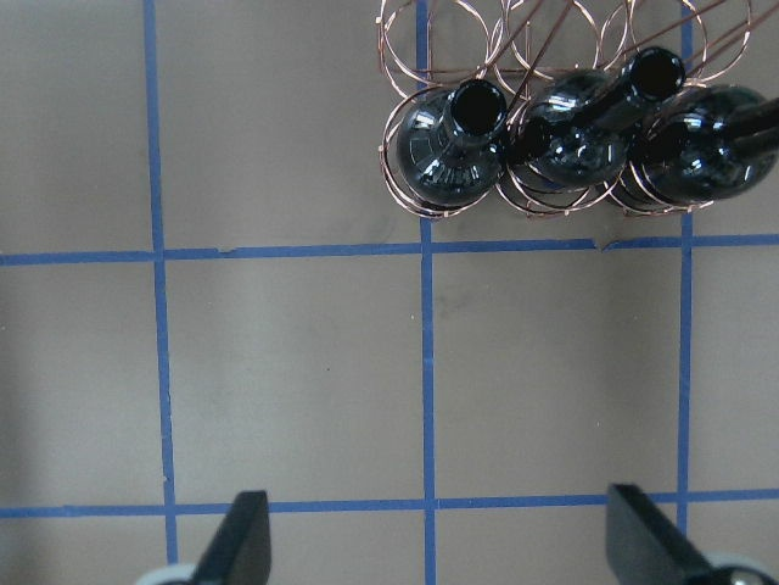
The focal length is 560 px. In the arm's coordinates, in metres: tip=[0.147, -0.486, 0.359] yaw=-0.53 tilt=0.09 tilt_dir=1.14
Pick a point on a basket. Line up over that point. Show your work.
Basket: at (413, 37)
Spot straight below the gripper: (411, 355)
Gap right in the image ≈ 0.006 m
Gap up in the image ≈ 0.286 m
Image right, in the arm's axes = (cos(yaw), sin(yaw)) = (cos(-0.53), sin(-0.53)) = (0.863, -0.506)
Image up, in the arm's axes = (-sin(yaw), cos(yaw)) = (0.506, 0.863)
Move = gap right × image right + gap up × image up = 0.006 × (0.863, -0.506) + 0.286 × (0.506, 0.863) = (0.150, 0.244) m
Goal = tip + move = (0.147, -0.486) + (0.150, 0.244) = (0.297, -0.242) m
Distance to move = √(0.150² + 0.244²) = 0.286 m
Already lined up (within 0.02 m)? 0.286 ≥ 0.02, so no
